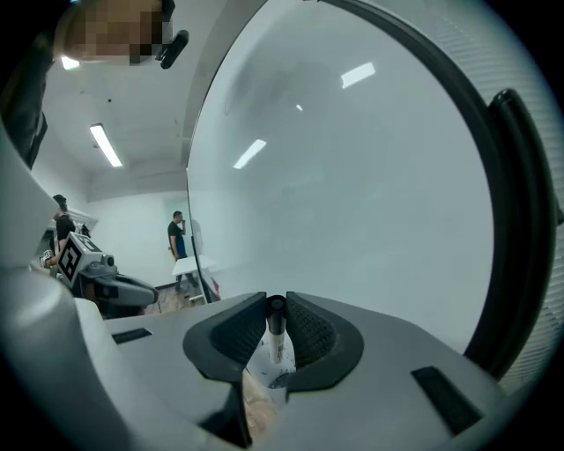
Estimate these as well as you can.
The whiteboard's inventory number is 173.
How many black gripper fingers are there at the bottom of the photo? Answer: There are two black gripper fingers.
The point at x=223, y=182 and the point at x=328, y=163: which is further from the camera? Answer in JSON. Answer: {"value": "point at x=223, y=182"}
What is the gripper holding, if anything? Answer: It is holding a slim, marker-like object with a dark end and a pale body.
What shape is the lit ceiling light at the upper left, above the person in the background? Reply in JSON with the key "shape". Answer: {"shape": "long rectangle"}
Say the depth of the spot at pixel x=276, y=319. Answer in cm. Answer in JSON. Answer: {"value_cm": 9.5}
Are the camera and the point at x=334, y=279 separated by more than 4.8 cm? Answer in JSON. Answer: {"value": true}
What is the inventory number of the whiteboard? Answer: It is 173.
